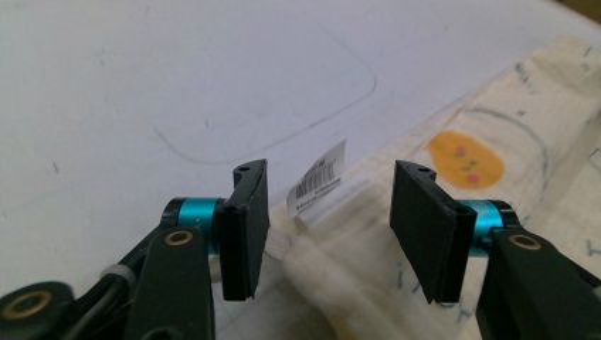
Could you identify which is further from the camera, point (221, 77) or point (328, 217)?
point (221, 77)

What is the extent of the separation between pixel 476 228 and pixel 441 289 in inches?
0.68

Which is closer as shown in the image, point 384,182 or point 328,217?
point 328,217

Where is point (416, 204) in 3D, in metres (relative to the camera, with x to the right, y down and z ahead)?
(0.033, 0.010, 0.089)

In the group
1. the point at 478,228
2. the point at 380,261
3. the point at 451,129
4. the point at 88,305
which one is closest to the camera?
the point at 88,305

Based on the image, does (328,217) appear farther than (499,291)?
Yes

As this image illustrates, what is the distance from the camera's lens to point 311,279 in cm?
11.5

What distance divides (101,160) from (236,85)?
3.17 inches

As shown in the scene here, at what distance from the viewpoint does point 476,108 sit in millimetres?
177

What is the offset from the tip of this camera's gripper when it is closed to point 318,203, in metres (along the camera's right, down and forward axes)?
(-0.003, 0.006, 0.009)

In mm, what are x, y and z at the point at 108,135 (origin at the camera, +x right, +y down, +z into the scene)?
(-89, -16, 142)

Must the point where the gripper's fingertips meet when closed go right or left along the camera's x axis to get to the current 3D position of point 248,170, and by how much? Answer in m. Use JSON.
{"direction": "left", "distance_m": 0.025}

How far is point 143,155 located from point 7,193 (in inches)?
1.95

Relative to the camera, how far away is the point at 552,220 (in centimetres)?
16.4

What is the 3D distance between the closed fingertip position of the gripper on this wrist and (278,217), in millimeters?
21

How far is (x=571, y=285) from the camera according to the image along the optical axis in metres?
0.054

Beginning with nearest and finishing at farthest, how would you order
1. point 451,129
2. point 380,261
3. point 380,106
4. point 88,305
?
point 88,305 → point 380,261 → point 451,129 → point 380,106

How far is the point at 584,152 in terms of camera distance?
20.3 cm

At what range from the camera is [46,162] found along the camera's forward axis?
12.8cm

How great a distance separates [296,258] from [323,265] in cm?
1.8

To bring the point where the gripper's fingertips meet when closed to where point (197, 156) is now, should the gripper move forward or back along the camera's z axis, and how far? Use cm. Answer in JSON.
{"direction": "forward", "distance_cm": 3.1}

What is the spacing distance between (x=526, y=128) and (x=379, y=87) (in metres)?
0.088

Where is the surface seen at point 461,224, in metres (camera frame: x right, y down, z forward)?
(0.037, 0.013, 0.070)

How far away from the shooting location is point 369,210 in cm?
12.3

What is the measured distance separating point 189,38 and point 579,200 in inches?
10.03

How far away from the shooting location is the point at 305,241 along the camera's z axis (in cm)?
10.4

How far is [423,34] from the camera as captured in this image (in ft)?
0.858
